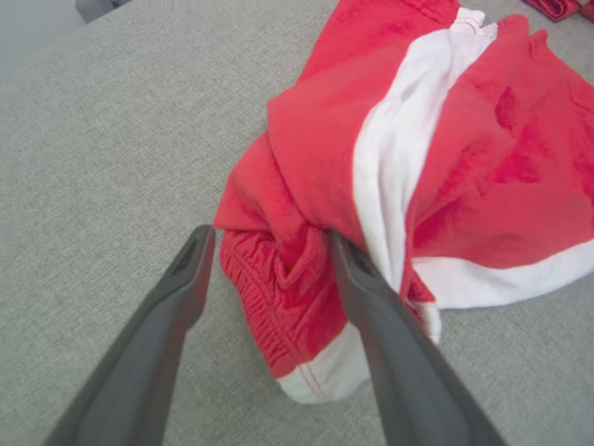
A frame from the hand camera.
The gathered waistband @ (283, 291) is how far from the camera? [inches] Digits only.
=> 4.5
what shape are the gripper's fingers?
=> long and narrow, tapering toward the tips
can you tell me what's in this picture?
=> a crumpled red and white piece of clothing lies on a grey surface, with two dark gripper fingers reaching toward it.
Now find how far the gathered waistband @ (283, 291) is from the spot at pixel (563, 285). [inches] Digits only.
=> 6.4
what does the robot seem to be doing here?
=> picking up or handling a garment
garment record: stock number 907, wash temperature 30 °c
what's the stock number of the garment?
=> 907
